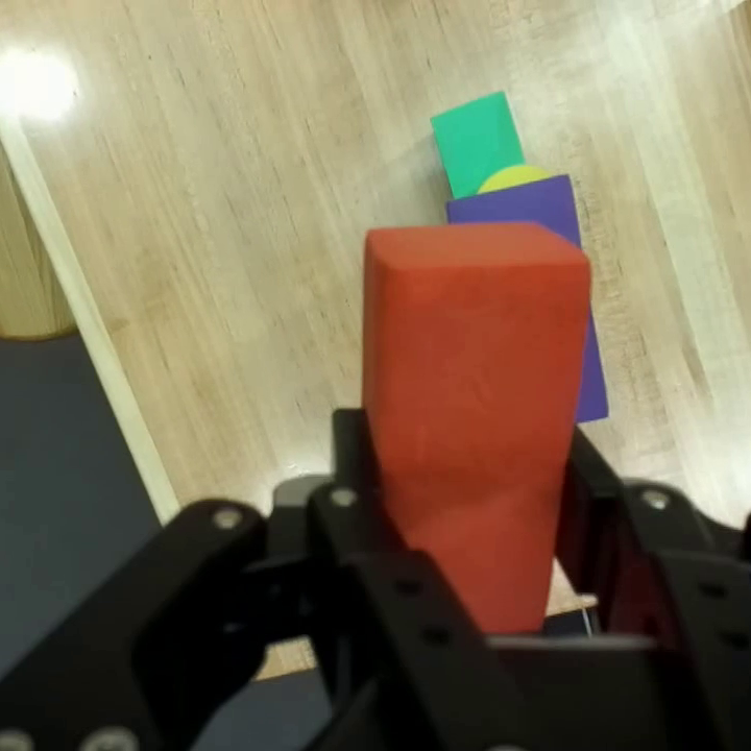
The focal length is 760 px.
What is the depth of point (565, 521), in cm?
14.7
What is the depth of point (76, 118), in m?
0.489
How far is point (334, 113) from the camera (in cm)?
45.6
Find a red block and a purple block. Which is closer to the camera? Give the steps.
Red block: pixel (476, 385), depth ≈ 13.4 cm
Purple block: pixel (518, 204), depth ≈ 23.0 cm
Compare the depths: 13.4 < 23.0
Answer: red block
